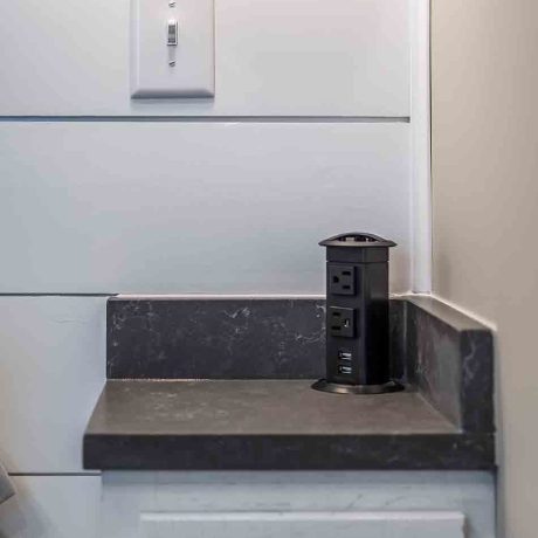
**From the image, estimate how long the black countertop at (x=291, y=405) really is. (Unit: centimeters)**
around 48.9cm

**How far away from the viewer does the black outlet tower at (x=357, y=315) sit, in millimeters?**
1875mm, roughly.

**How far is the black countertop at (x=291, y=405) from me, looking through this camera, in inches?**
The camera is 70.7in from the black countertop at (x=291, y=405).

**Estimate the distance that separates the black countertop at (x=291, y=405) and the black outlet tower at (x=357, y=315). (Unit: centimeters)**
16.9cm

